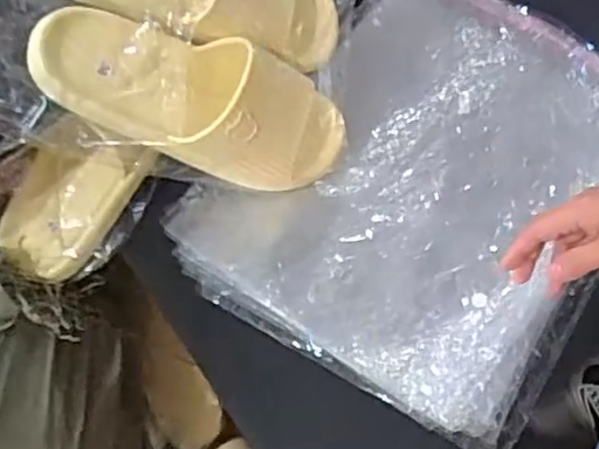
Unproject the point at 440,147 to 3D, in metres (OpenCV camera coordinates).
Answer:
(0.131, -0.071, 0.640)

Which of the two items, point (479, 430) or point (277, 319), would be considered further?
point (277, 319)

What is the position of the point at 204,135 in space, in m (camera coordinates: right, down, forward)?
(-0.073, -0.070, 0.567)

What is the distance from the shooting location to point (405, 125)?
2.149 feet

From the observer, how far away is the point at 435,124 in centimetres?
65.4

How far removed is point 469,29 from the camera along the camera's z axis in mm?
695

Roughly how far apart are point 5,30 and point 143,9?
0.102 metres

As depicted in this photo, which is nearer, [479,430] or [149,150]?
[479,430]

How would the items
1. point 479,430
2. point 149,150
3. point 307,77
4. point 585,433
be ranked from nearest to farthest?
point 479,430 < point 149,150 < point 307,77 < point 585,433

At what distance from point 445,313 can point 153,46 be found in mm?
306

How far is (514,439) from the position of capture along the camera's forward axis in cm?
54.0

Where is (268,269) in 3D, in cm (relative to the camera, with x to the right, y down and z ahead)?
(-2.4, 3.8, 59.8)

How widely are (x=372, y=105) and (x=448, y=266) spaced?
17.4 centimetres

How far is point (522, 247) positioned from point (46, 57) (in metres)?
0.377

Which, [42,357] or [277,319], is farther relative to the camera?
[42,357]

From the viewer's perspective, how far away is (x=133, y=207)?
2.165 feet

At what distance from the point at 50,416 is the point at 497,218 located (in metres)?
0.437

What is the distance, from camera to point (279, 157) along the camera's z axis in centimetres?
60.5

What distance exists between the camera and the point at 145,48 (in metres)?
0.550

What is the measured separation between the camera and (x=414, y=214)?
2.007ft

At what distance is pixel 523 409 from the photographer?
0.539m

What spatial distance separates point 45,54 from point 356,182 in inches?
10.50

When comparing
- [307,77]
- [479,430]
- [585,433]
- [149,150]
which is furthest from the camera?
[585,433]
